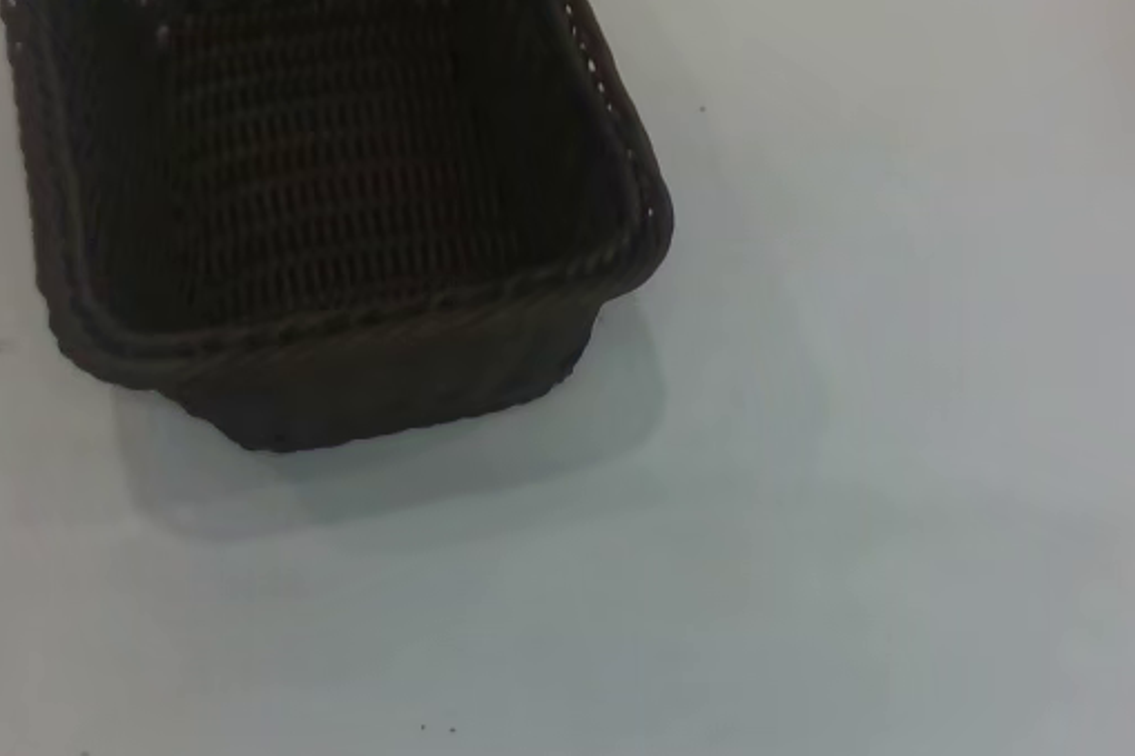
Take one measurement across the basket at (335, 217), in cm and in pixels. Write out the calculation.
True size ≈ 19.8 cm
Edges: (34, 219), (672, 219)
Size in pixels = 672 - 34 = 638 px
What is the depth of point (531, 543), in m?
0.493
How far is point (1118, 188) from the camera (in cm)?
60.9
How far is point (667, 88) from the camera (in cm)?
62.2
